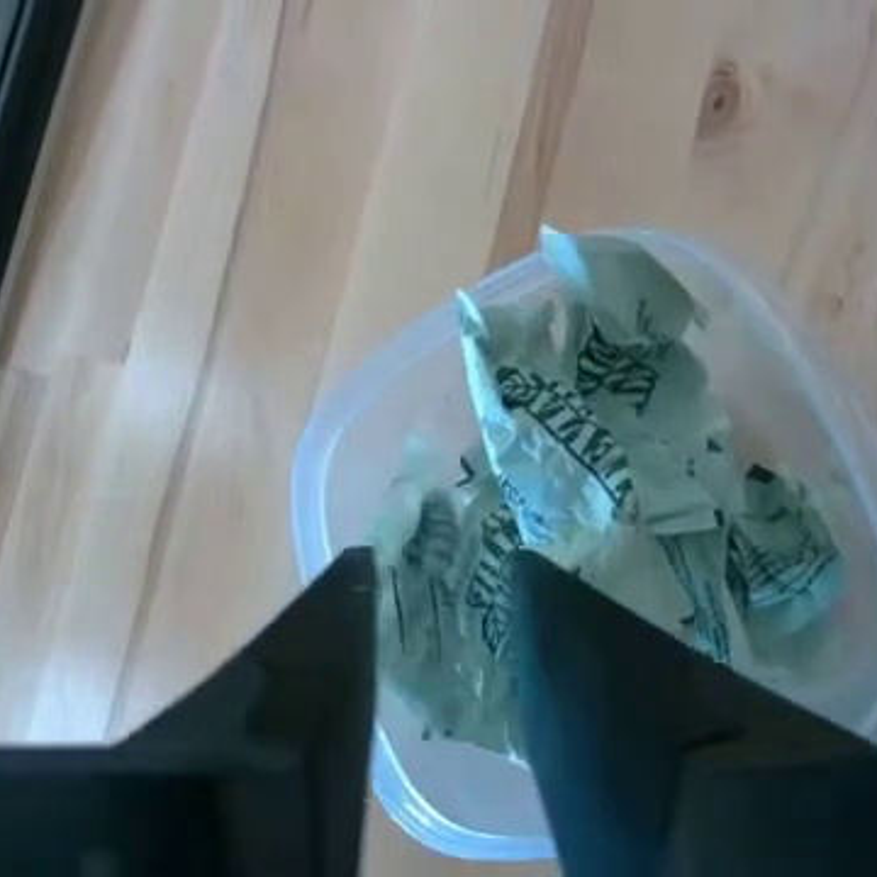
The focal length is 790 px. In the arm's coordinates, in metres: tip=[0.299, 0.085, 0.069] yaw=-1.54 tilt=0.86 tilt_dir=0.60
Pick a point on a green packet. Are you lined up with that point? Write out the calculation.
Green packet: pixel (610, 486)
Going straight down, the gripper lands at: (457, 588)
Error right in the image: about 0.022 m
Error up in the image: about 0.011 m
Image right, in the arm's axes = (cos(yaw), sin(yaw)) = (cos(-1.54), sin(-1.54)) = (0.031, -1.000)
Image up, in the arm's axes = (-sin(yaw), cos(yaw)) = (1.000, 0.031)
Move = error right * image right + error up * image up = 0.022 * (0.031, -1.000) + 0.011 * (1.000, 0.031) = (0.012, -0.022) m
New position = tip + move = (0.299, 0.085) + (0.012, -0.022) = (0.311, 0.063) m
Length of the move = sqrt(0.012^2 + (-0.022)^2) = 0.025 m
Lined up (within 0.02 m)? 0.025 >= 0.02, so no
